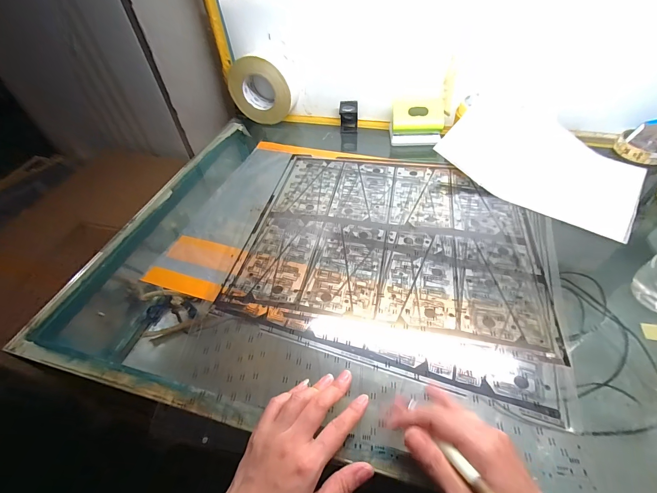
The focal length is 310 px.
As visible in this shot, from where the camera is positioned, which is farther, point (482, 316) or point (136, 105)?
point (136, 105)

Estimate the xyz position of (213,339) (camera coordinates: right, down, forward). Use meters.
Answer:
(-0.136, 0.111, 0.371)

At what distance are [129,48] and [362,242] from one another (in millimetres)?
982

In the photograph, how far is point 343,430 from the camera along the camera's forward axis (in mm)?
280

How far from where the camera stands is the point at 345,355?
0.349m

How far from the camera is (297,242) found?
0.470 metres

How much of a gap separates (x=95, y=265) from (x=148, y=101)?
2.594 feet

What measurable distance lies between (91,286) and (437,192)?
564mm

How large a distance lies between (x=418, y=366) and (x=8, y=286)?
105.9cm

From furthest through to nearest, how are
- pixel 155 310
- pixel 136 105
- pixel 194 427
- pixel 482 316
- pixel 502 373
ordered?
1. pixel 194 427
2. pixel 136 105
3. pixel 155 310
4. pixel 482 316
5. pixel 502 373

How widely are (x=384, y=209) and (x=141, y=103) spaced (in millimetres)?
955

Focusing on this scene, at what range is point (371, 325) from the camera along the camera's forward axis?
37.0cm

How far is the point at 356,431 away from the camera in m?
0.298

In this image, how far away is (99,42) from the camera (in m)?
0.861

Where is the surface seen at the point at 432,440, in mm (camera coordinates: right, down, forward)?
(82, 153, 246)

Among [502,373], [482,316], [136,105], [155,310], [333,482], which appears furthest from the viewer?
[136,105]

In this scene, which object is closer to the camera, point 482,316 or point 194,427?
point 482,316

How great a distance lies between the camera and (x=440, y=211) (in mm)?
499

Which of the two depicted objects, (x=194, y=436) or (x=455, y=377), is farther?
(x=194, y=436)

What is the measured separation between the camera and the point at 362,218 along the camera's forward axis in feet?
1.638

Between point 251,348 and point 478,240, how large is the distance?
343 millimetres

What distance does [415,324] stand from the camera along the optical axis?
1.209 feet

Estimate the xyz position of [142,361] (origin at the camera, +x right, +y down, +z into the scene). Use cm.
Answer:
(-33.3, 20.5, 55.6)
